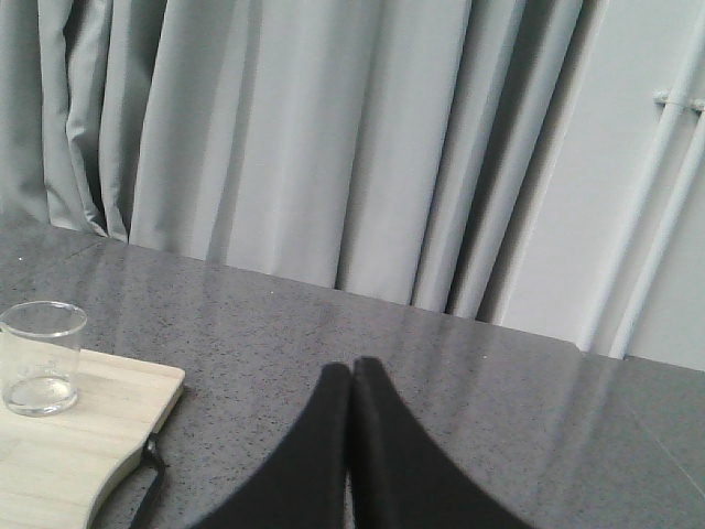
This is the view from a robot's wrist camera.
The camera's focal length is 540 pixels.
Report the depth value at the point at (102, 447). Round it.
34 cm
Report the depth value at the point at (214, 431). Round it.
41 cm
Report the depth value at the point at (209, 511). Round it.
33 cm
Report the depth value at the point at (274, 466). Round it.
8 cm
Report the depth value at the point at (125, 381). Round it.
41 cm
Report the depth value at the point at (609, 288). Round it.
74 cm
